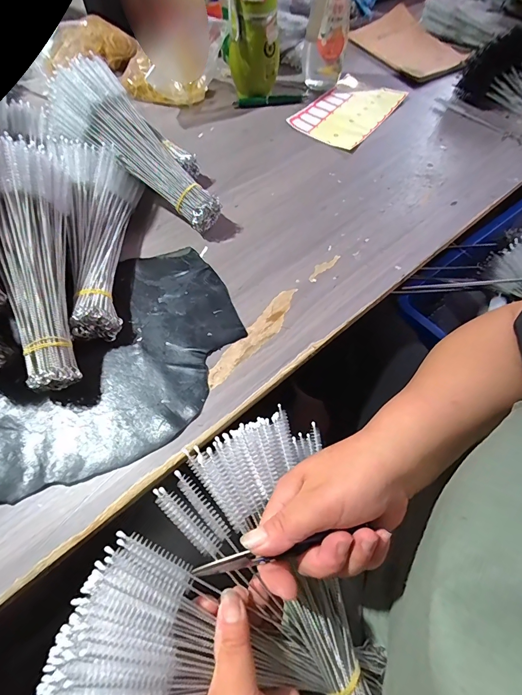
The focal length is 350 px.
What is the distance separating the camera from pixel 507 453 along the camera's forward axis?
0.639 ft

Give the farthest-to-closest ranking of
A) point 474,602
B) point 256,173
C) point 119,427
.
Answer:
1. point 256,173
2. point 119,427
3. point 474,602

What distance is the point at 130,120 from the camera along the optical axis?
41.2cm

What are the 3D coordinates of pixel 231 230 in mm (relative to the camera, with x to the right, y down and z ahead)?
(-38, -151, 448)

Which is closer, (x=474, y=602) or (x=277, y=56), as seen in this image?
(x=474, y=602)

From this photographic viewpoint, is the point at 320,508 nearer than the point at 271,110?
Yes

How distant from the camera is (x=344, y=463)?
22.5 centimetres

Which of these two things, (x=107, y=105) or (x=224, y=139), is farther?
(x=224, y=139)

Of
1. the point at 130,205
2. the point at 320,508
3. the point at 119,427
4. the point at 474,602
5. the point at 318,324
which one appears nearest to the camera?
the point at 474,602

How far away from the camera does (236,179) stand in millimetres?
492

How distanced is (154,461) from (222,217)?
0.312 m

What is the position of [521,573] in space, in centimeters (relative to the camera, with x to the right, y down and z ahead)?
(11.4, 9.9, 15.3)

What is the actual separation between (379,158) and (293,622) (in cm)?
55.9

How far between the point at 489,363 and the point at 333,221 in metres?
0.265

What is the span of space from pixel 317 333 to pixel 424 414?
0.504ft

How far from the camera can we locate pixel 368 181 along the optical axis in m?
0.487

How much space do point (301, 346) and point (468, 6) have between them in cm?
90.7

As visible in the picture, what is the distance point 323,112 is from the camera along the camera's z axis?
566 mm

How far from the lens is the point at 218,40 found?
1.673 feet

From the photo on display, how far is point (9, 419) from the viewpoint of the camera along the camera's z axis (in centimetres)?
32.7

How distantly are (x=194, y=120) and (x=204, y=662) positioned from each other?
2.153ft

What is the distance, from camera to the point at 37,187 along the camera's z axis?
1.099 ft

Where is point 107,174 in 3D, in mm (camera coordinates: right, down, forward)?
(-183, -206, 414)
